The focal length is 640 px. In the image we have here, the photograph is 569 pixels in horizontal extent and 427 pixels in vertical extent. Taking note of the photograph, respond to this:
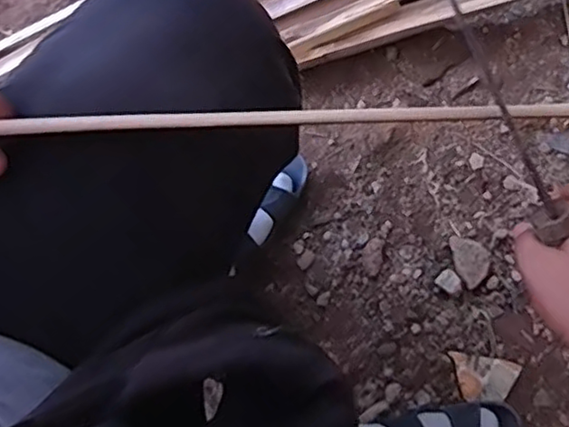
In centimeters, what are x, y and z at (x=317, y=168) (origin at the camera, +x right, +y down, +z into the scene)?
(4.5, -5.9, 81.1)

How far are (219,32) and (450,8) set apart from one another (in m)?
0.481

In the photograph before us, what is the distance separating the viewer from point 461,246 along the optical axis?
787 millimetres

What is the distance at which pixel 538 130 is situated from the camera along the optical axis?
799 millimetres

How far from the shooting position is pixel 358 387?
2.553 feet

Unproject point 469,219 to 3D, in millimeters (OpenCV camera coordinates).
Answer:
(240, 7, 800)

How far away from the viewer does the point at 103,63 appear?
40.9 cm

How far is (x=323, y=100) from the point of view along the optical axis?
0.837 m

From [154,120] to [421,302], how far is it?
1.600 feet

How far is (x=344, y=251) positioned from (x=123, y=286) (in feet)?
1.375

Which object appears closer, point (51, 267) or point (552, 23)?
point (51, 267)

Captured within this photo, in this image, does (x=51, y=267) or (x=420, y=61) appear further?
(x=420, y=61)

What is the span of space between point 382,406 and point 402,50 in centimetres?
44.1

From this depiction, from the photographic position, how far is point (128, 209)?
0.422m

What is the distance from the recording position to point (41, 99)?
415 millimetres

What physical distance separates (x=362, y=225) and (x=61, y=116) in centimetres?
46.9

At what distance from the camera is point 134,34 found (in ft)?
1.356

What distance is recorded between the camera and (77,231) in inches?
16.80

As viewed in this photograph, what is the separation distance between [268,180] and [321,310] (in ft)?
1.171

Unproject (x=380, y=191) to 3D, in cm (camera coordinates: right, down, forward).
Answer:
(12.5, -3.0, 81.1)

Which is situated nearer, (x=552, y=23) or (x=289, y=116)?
(x=289, y=116)
